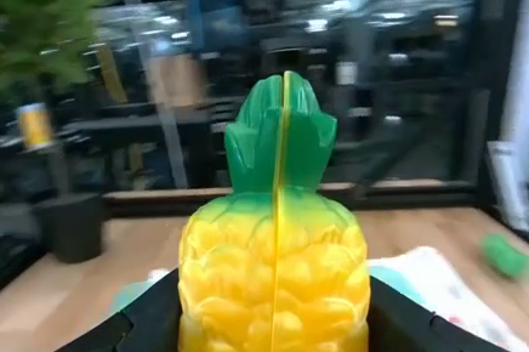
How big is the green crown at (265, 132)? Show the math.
Actual span ≈ 2.4 cm
Edge pixels: (224, 134), (334, 129)
Span in the image = √((334 - 224)² + (134 - 129)²) = 110 px
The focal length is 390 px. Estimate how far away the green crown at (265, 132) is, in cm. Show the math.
Depth = focal length · actual span / span in the image = 390 · 2.4 / 110 = 8.5 cm
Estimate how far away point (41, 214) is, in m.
0.551
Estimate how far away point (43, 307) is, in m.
0.478
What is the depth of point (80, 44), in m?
0.512
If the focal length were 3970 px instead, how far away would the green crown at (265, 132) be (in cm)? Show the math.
Depth = focal length · actual span / span in the image = 3970 · 2.4 / 110 = 86.6 cm
